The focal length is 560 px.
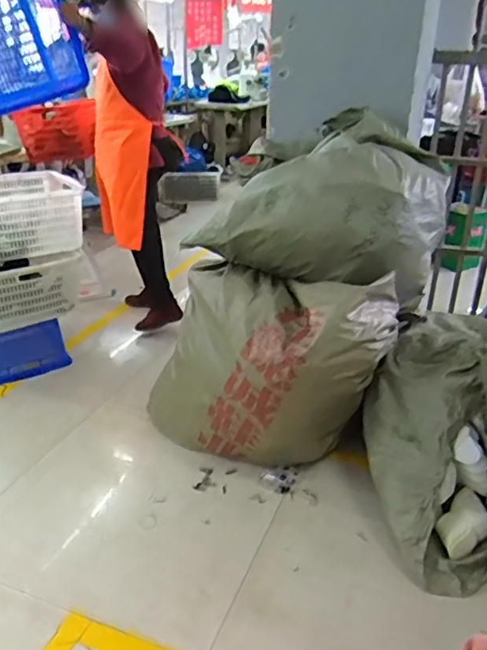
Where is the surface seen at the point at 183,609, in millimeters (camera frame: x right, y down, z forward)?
(-146, 689, 1330)

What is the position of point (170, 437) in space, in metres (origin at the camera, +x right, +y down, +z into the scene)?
(-0.242, 0.376, 1.847)

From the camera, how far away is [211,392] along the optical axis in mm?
1671

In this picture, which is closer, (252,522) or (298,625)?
(298,625)

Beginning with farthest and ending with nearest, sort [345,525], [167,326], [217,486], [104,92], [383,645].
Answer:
1. [167,326]
2. [104,92]
3. [217,486]
4. [345,525]
5. [383,645]

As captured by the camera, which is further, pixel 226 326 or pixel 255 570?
pixel 226 326

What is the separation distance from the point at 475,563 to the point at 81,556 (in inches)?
39.84

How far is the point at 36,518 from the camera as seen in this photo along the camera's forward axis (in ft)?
5.04

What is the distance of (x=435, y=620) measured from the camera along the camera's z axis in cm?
126.2

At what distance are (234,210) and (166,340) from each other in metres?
0.99

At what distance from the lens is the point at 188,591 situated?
1378 millimetres

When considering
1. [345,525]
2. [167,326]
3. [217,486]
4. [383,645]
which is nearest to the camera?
[383,645]

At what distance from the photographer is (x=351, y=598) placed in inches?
51.69

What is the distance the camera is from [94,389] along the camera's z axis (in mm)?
2205

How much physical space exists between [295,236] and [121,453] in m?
0.87

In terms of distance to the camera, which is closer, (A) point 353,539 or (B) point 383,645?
(B) point 383,645

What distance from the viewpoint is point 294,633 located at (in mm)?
1223

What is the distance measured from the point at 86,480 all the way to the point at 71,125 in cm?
160.9

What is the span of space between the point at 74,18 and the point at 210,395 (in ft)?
4.43

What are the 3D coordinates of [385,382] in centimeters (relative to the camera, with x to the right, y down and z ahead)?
(42.6, 17.3, 166.6)

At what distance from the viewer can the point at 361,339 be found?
1478 mm

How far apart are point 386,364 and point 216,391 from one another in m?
0.52

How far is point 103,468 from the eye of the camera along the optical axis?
174.3cm
